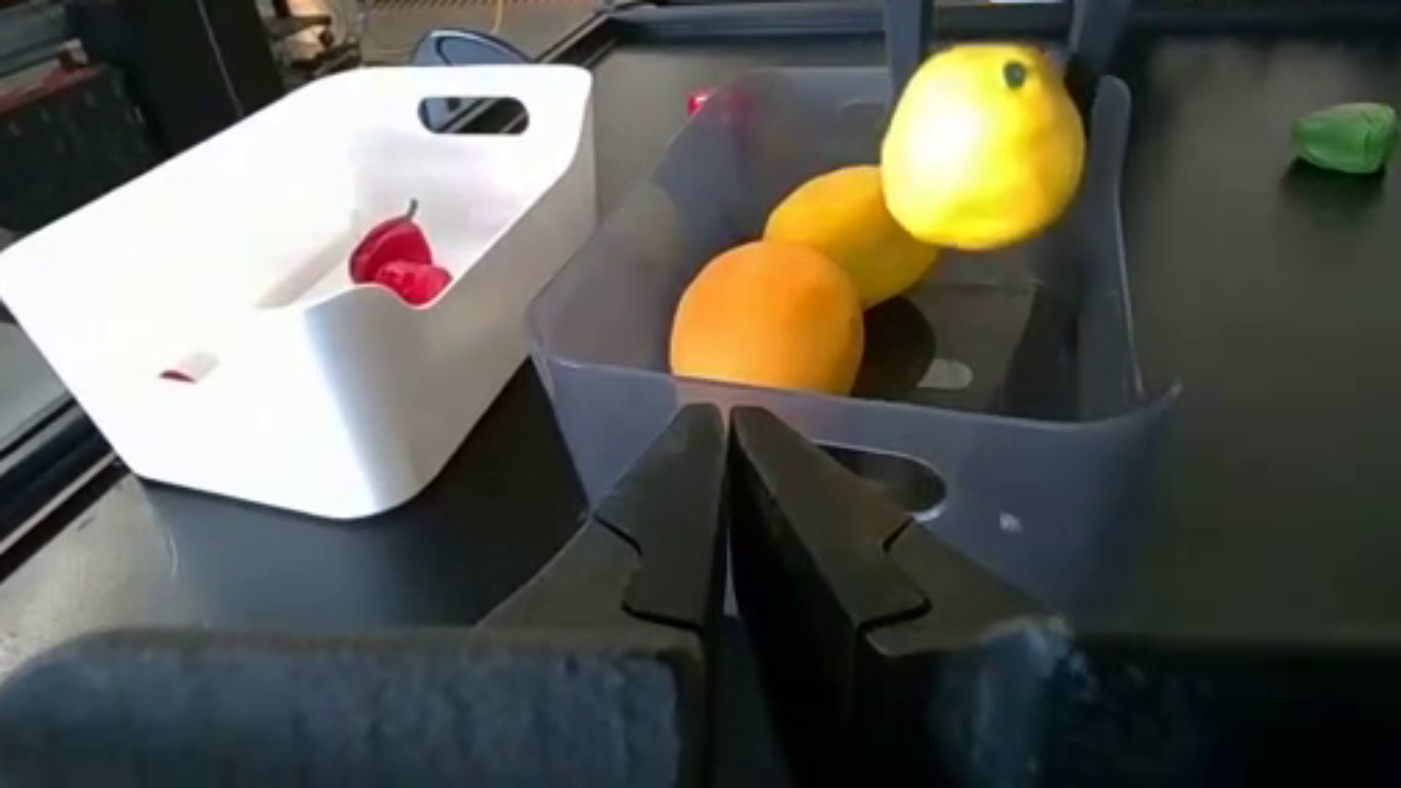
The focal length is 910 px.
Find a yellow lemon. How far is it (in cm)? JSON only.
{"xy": [831, 218], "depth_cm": 30.4}
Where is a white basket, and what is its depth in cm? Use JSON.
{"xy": [188, 274], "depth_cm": 34.8}
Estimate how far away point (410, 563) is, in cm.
25.7
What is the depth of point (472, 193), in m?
0.405
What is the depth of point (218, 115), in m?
3.265
